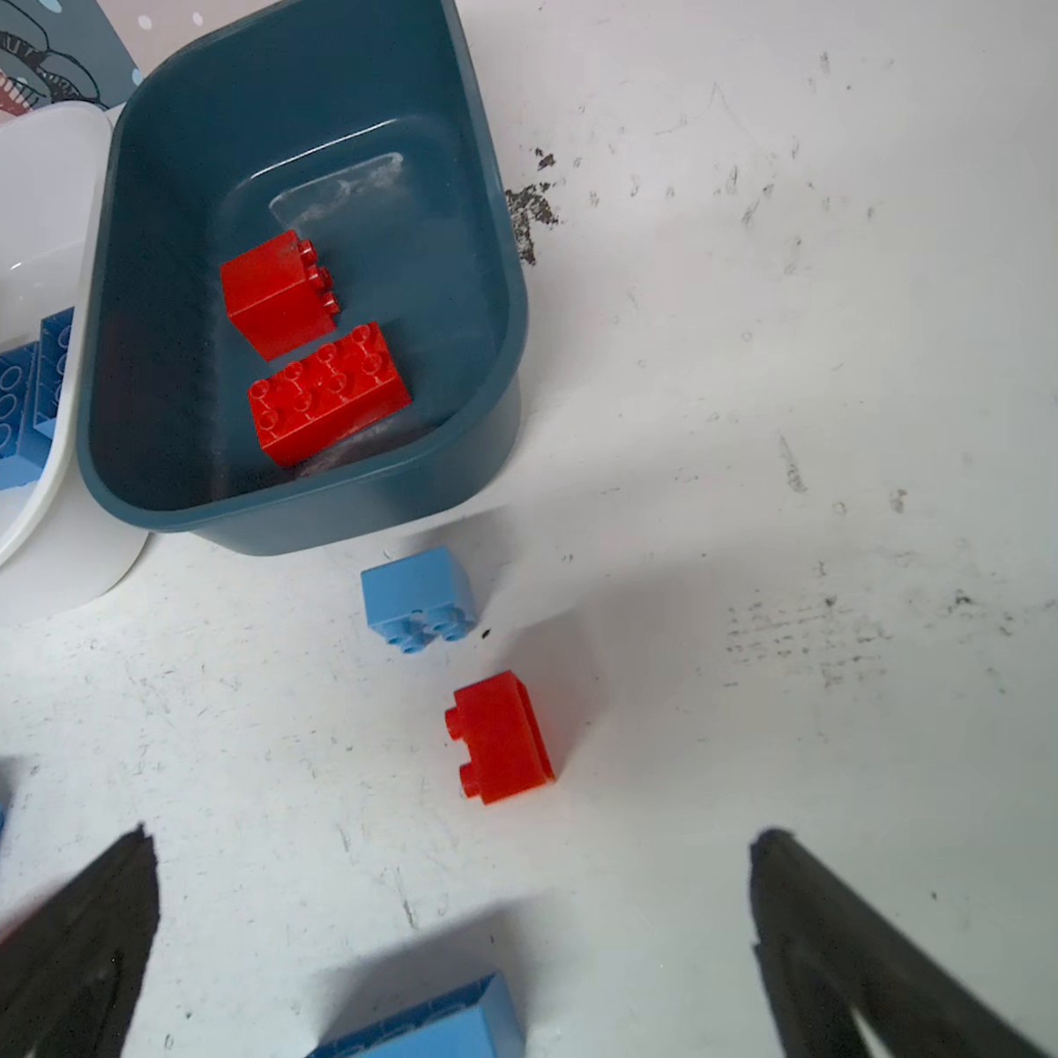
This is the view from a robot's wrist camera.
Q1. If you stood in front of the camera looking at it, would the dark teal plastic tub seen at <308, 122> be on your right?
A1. Yes

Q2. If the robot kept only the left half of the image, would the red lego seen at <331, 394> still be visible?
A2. Yes

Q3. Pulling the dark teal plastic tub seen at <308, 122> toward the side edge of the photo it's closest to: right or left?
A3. Left

